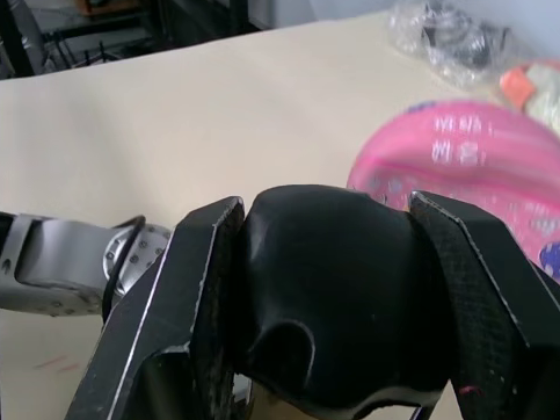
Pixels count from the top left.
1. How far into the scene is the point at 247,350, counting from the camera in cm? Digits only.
7.2
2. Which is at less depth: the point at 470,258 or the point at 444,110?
point at 470,258
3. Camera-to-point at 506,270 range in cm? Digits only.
6.5
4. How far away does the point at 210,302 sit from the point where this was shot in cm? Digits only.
6.8
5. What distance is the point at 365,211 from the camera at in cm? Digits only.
8.5
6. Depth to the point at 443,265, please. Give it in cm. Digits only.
8.1
